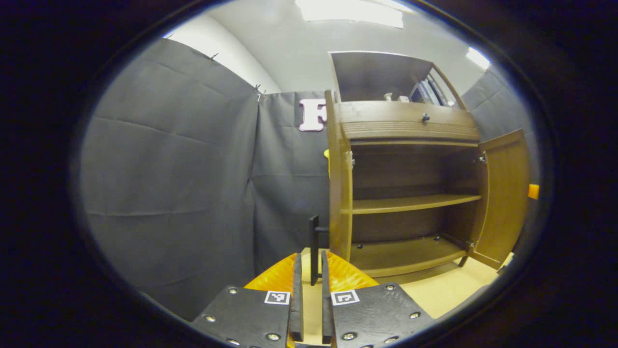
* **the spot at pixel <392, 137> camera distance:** 43.1cm
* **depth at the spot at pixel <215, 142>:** 77.4cm
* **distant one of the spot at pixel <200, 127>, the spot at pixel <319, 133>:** The spot at pixel <319, 133>
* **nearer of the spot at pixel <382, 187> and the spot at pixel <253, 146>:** The spot at pixel <382, 187>
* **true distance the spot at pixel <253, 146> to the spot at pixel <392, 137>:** 98.0cm
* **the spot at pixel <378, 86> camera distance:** 78.4cm
